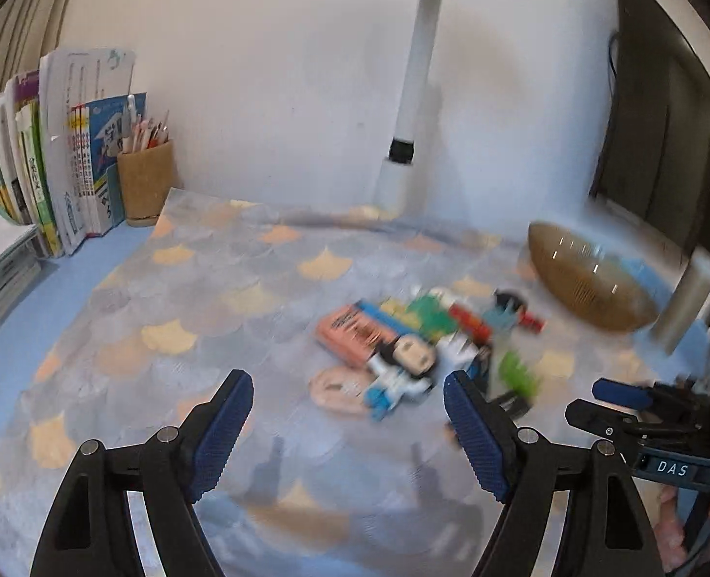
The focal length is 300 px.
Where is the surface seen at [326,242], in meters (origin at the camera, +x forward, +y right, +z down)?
(0.363, -0.034, -0.056)

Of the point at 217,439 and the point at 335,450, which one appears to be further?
the point at 335,450

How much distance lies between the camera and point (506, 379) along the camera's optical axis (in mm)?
231

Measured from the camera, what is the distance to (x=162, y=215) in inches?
14.37

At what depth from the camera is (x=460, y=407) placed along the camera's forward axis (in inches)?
3.71

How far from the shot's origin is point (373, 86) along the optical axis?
37.3 cm

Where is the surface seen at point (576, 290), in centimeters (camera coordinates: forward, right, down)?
(29.5, 27.2, 0.1)

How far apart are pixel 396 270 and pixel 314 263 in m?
0.093

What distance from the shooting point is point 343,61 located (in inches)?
13.69

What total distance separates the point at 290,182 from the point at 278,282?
0.222 metres

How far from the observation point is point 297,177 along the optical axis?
0.450 meters

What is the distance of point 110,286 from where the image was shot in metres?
0.251

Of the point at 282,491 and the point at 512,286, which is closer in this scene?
the point at 282,491

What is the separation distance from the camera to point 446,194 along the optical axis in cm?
47.5

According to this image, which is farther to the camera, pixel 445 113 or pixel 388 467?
pixel 445 113

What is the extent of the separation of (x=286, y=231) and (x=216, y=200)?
12.5 centimetres

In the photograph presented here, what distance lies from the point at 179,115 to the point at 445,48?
17.07 inches
